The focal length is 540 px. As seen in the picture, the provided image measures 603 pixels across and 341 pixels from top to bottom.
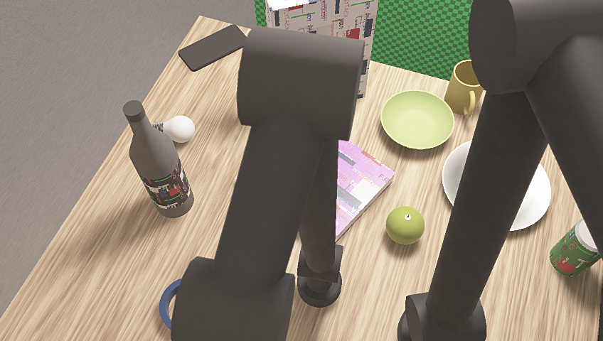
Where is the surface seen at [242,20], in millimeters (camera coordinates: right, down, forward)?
(-259, -664, 2391)

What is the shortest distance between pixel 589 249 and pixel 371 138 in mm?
461

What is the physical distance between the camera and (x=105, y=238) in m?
1.037

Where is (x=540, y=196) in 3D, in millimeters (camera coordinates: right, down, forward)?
(464, 51, 1054)

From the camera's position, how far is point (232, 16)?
7.885 ft

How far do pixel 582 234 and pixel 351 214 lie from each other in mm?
393

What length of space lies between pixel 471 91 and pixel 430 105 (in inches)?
3.79

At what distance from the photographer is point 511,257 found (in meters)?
1.007

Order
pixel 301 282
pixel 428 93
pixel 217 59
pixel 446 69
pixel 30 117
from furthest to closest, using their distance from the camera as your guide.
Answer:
pixel 30 117 > pixel 446 69 > pixel 217 59 > pixel 428 93 > pixel 301 282

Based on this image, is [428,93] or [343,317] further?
[428,93]

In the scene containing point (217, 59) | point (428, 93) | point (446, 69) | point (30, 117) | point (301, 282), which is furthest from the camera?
point (30, 117)

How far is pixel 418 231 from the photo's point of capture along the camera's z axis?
0.978 m

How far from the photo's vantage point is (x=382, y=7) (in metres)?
1.540

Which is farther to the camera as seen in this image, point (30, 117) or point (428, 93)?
point (30, 117)

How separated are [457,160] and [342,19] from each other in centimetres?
36.9

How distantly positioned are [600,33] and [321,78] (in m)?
0.243

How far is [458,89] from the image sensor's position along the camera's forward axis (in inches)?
44.22

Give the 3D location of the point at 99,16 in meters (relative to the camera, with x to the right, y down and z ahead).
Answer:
(-0.898, -0.686, 2.414)

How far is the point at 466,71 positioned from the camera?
1.161 meters

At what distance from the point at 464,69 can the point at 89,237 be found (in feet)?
2.746

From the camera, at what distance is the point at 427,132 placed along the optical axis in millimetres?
1150

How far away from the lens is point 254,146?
12.48 inches
